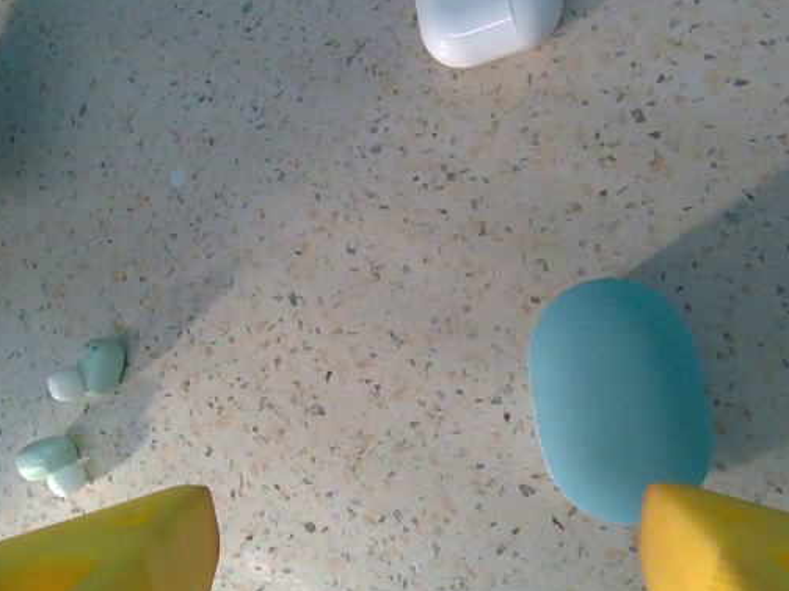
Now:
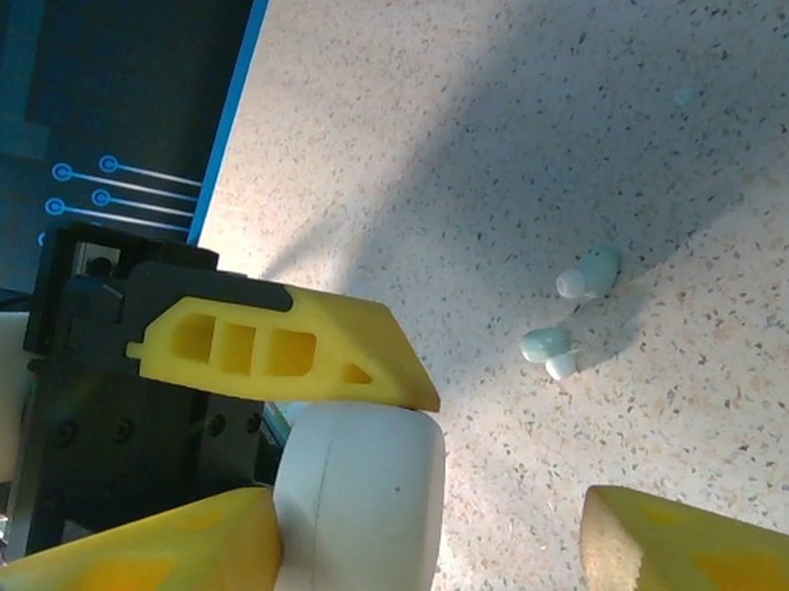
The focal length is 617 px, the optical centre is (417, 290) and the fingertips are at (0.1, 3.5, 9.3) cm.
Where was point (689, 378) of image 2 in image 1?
[198, 472]
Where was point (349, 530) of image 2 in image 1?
out of view
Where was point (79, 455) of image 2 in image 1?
out of view
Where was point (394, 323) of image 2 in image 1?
out of view
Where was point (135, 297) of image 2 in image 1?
out of view
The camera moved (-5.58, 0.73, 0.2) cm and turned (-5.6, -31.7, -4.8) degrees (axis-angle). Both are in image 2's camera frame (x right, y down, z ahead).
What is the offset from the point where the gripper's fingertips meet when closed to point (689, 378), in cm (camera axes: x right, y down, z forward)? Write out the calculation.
In image 1: (198, 472)
Lens distortion: small
With the camera's turn undone = (198, 472) rotated by (5.6, 31.7, 4.8) degrees = (540, 397)
Disparity in x = 540 - 689 = -149 px
Pixels from centre = 540 - 417 = 123 px
Depth = (focal length * move right - pixels from centre * move ahead) / disparity = (617 * (-5.58) - 123 * 0.2) / (-149) = (-3442.86 - 24.6) / (-149) = -3467.46 / (-149) = 23.3 cm
Right of the camera = (x - centre x) * depth / focal length = (689 - 417) * 23.3 / 617 = 10.3 cm
Down from the camera = (y - centre y) * depth / focal length = (378 - 290) * 23.3 / 617 = 3.3 cm
From the fingertips = (right, down, depth) - fingertips = (10.3, 3.3, 23.3) - (0.1, 3.5, 9.3) = (10.2, -0.2, 14.0) cm
Is that point where the fingertips would close? no
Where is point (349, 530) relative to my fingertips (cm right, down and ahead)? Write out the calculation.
In image 1: out of view, so can't triangulate
Estimated depth: about 9.8 cm
Right of the camera = (x - centre x) * depth / focal length = (349 - 417) * 9.8 / 617 = -1.1 cm
Down from the camera = (y - centre y) * depth / focal length = (530 - 290) * 9.8 / 617 = 3.8 cm
From the fingertips = (right, down, depth) - fingertips = (-1.1, 3.8, 9.8) - (0.1, 3.5, 9.3) = (-1.2, 0.3, 0.5) cm
Is that point where the fingertips would close? yes
